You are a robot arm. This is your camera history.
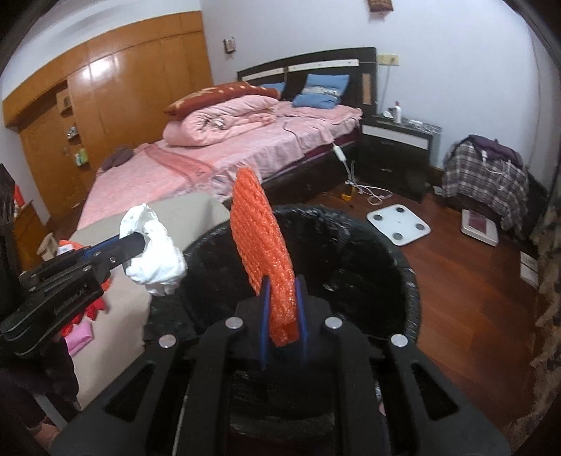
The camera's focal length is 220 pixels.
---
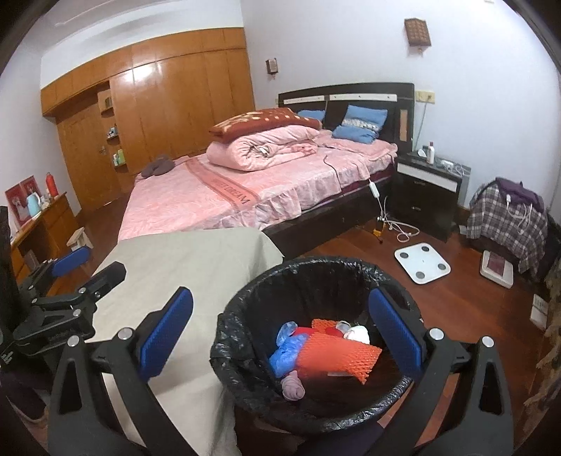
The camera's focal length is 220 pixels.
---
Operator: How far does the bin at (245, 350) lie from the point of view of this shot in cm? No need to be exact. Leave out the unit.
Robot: 30
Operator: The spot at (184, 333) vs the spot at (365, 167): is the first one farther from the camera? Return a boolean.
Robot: False
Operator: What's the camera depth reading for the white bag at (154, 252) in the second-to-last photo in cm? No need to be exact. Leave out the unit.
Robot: 13
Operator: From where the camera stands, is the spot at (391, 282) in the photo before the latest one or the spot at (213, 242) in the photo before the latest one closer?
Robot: spot at (391, 282) in the photo before the latest one
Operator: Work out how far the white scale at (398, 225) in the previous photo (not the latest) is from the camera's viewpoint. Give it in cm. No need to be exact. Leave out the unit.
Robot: 103
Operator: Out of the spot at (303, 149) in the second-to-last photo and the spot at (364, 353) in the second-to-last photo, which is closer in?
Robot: spot at (364, 353) in the second-to-last photo
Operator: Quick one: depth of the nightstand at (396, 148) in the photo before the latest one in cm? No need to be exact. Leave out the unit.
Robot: 111
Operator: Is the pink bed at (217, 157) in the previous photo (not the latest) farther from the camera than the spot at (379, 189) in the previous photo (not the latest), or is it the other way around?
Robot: spot at (379, 189) in the previous photo (not the latest)
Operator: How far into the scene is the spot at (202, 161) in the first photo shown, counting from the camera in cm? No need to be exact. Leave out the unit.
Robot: 94
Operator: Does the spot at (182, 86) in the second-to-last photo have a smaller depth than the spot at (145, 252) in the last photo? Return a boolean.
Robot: False
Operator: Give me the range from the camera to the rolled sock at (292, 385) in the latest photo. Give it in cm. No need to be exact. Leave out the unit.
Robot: 32
